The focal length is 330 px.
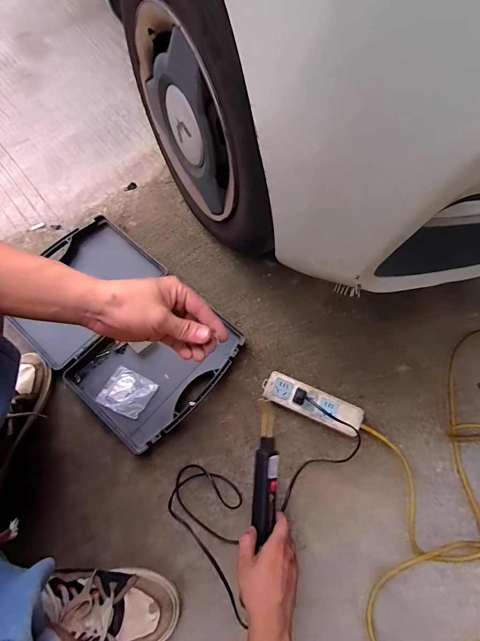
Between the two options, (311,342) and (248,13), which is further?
(311,342)

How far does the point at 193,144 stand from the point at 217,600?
0.78 metres

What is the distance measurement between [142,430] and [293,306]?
0.40 meters

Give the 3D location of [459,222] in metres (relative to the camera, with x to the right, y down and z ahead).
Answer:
(0.235, -0.104, 0.355)

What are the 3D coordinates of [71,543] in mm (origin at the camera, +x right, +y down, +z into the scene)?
(-278, 369, 550)

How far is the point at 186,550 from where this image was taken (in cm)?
56.3

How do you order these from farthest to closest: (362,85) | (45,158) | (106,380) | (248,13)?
(45,158) → (106,380) → (362,85) → (248,13)

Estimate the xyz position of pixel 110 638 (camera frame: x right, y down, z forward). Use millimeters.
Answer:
(-183, 449, 471)

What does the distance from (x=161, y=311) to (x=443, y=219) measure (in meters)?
0.31

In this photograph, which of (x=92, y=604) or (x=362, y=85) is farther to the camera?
(x=92, y=604)

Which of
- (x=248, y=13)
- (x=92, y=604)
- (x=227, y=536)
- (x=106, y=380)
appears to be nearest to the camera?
(x=248, y=13)

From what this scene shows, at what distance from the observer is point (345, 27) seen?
312mm

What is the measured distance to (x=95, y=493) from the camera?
0.58 metres

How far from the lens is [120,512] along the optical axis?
22.75 inches

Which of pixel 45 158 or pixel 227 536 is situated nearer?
pixel 227 536

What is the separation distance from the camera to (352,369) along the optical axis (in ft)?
2.25

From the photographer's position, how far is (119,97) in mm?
951

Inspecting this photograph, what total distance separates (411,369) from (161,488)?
542 mm

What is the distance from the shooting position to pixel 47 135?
35.83 inches

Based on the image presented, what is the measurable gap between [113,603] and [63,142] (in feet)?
3.42

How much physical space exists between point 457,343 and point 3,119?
4.225 feet

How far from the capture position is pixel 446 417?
2.136 ft

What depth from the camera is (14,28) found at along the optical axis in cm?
103.3
